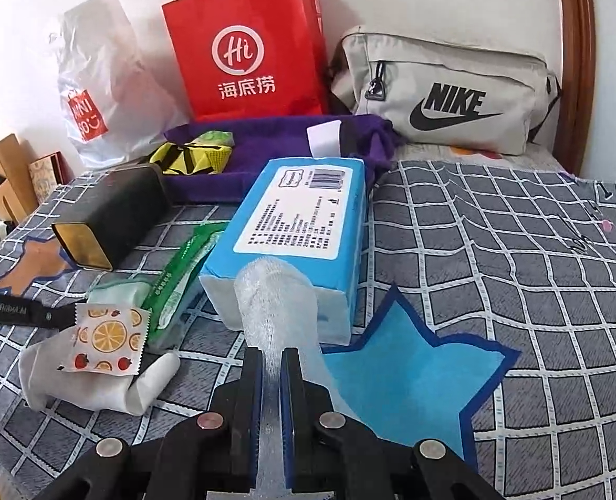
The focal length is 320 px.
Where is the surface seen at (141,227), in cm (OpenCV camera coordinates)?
(-17.9, -2.7, 31.6)

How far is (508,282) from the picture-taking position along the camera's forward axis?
21.8 centimetres

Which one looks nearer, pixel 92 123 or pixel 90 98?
pixel 90 98

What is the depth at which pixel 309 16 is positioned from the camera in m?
0.394

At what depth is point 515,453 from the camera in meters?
0.125

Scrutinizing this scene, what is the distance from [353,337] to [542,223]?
0.257 m

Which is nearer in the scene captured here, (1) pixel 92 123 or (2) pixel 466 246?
(2) pixel 466 246

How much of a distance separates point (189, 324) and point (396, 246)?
0.178 m

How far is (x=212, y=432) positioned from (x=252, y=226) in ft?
0.519

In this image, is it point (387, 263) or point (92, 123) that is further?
point (92, 123)

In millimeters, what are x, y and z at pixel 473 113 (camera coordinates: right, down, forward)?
(244, -200, 396)

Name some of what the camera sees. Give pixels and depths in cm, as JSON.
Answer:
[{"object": "blue star", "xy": [411, 380], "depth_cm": 17.1}, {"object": "plastic bag", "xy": [107, 75], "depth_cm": 39.0}, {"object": "blue tissue pack", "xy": [301, 233], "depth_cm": 20.2}, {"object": "fruit-print packet", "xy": [110, 338], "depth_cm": 18.6}, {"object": "grey bag", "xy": [443, 91], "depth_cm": 39.3}, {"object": "red paper bag", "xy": [249, 54], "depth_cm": 42.8}]

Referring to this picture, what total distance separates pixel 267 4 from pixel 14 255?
0.533 metres

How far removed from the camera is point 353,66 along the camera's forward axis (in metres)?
0.433

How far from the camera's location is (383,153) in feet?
1.166

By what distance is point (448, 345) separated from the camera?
0.599ft

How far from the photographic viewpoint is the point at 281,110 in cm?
48.3

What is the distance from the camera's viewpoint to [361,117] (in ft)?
1.452
